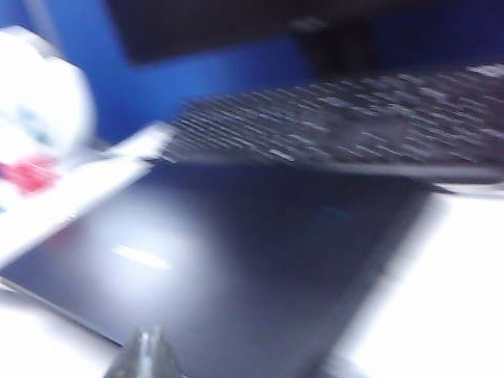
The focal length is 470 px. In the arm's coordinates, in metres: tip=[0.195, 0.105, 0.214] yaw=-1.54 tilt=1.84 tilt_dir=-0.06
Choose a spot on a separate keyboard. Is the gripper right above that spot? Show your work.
Separate keyboard: pixel (439, 126)
Going straight down, the gripper lands: below the image
Gap right in the image ≈ 0.210 m
Gap up in the image ≈ 0.339 m
Image right, in the arm's axes = (cos(yaw), sin(yaw)) = (cos(-1.54), sin(-1.54)) = (0.031, -1.000)
Image up, in the arm's axes = (-sin(yaw), cos(yaw)) = (1.000, 0.031)
Move = gap right × image right + gap up × image up = 0.210 × (0.031, -1.000) + 0.339 × (1.000, 0.031) = (0.346, -0.199) m
New position = tip + move = (0.195, 0.105) + (0.346, -0.199) = (0.541, -0.094) m
Distance to move = √(0.346² + (-0.199)²) = 0.399 m
Lined up (within 0.02 m)? 0.399 ≥ 0.02, so no
